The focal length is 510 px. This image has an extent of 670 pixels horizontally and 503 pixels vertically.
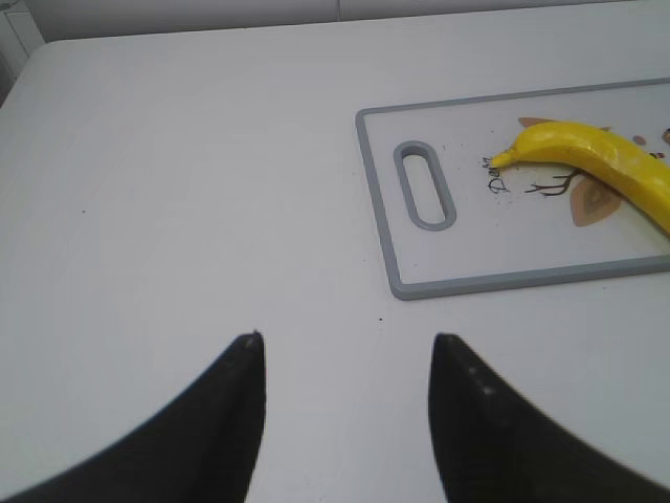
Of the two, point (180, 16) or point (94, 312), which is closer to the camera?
point (94, 312)

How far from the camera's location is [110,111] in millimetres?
549

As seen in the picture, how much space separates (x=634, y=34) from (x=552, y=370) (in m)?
0.453

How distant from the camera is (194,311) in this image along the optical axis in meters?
0.391

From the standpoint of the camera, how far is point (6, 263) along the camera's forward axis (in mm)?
427

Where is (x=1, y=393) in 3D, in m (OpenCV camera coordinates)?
(-0.231, 0.108, 0.356)

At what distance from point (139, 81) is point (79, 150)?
0.118 metres

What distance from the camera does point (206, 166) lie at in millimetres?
491

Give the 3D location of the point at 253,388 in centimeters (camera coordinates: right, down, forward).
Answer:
(-1.9, 3.4, 11.4)

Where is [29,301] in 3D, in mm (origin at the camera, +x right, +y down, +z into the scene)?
(-239, 50, 403)

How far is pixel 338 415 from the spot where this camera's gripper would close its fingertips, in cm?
23.3

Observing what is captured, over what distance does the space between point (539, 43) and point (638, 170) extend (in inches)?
9.69

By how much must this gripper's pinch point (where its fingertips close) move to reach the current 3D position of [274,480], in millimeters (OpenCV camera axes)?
(-40, 116, 194)

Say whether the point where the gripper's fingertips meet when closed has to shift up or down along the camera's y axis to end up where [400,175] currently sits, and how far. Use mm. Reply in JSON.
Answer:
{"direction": "up", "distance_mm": 88}

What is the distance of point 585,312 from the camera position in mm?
378

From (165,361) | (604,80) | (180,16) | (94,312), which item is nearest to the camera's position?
(165,361)

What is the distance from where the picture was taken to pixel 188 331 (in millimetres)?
380

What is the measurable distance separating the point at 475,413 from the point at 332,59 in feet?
1.805

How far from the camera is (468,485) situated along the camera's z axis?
4.15 inches

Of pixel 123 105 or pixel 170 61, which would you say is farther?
pixel 170 61

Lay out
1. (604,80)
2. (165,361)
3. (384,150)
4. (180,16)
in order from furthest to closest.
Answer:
1. (180,16)
2. (604,80)
3. (384,150)
4. (165,361)

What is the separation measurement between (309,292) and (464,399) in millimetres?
295

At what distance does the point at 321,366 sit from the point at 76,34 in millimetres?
565

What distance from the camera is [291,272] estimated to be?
41.0 centimetres

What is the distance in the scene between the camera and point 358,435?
0.329 m

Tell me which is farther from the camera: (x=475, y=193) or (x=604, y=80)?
(x=604, y=80)

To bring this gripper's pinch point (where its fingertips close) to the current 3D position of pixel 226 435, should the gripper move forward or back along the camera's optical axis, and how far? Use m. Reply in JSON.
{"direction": "back", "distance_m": 0.020}
